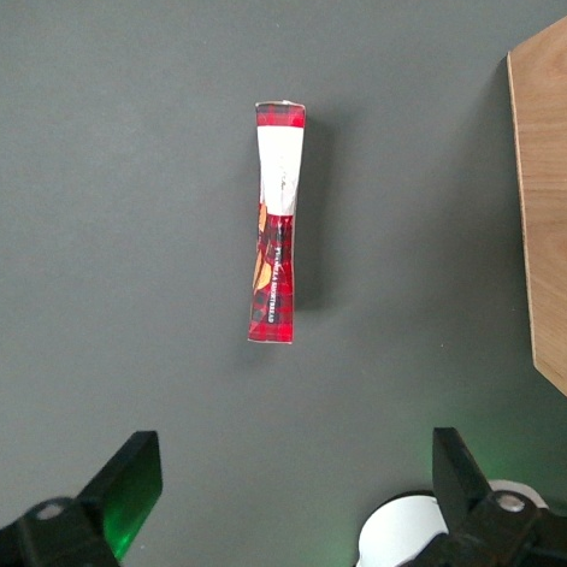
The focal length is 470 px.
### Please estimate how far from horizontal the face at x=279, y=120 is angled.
13 degrees

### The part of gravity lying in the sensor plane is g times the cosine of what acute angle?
75 degrees

